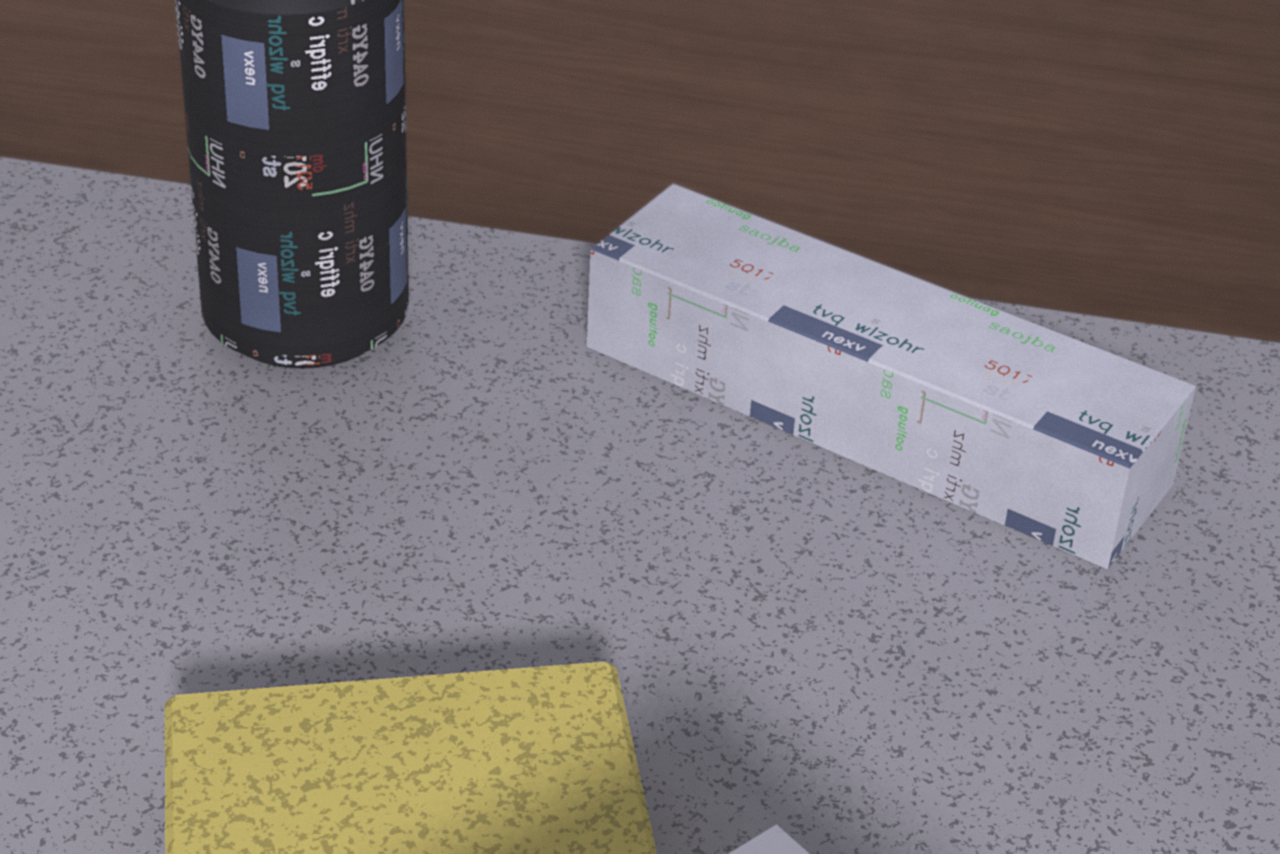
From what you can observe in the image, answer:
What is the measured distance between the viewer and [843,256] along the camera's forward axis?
746mm

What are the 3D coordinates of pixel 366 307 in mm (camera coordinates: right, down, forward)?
(-84, -37, 741)

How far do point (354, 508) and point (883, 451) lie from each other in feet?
0.52

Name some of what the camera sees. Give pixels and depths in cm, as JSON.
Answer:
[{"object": "box", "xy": [890, 371], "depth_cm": 70.1}]

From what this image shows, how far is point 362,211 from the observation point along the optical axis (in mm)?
719

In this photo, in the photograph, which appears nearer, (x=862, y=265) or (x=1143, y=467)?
(x=1143, y=467)

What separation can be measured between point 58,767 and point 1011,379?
28.8 cm

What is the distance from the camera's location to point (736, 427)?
2.423ft

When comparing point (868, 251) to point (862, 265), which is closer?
point (862, 265)

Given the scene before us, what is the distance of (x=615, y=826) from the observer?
561 millimetres

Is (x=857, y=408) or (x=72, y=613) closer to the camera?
(x=72, y=613)

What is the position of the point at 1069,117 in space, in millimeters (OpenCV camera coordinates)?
(417, -300, 2334)

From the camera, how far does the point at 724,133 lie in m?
2.28

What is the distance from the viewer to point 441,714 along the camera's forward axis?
0.59 metres

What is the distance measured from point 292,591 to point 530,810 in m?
0.14

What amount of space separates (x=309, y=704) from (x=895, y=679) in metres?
0.16

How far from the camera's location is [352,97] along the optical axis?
0.69 meters

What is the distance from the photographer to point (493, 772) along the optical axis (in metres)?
0.57
